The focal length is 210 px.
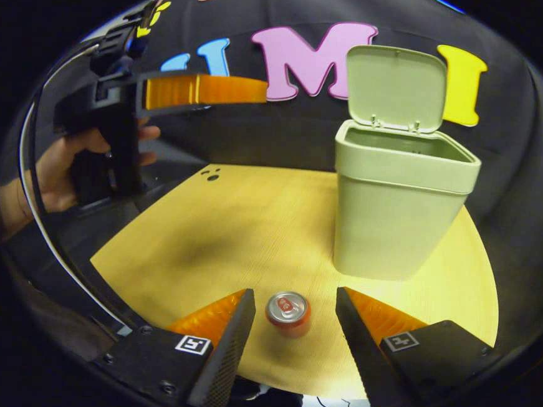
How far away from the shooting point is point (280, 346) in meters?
0.241

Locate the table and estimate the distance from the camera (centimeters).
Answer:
(240, 226), 52.5 centimeters

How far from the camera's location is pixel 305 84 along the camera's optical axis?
46.0cm

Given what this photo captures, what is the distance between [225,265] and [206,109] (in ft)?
1.978

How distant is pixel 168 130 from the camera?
0.783m

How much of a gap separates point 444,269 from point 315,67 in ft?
2.122

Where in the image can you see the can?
(288, 314)

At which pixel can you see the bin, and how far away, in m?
(400, 207), 0.220 m

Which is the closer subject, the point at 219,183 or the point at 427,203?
the point at 427,203

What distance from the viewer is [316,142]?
0.625 metres

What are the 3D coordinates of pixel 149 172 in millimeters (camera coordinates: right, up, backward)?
(-530, 150, -737)

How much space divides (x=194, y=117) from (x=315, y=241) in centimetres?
67.6

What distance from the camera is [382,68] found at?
232 millimetres

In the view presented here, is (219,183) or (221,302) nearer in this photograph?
(221,302)

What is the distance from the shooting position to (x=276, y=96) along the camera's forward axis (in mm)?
523

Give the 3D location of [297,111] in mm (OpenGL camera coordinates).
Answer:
(72, 317, -549)

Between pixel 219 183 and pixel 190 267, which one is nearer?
pixel 190 267

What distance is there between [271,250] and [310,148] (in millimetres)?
420

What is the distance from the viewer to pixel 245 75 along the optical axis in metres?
0.490

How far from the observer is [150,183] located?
776mm
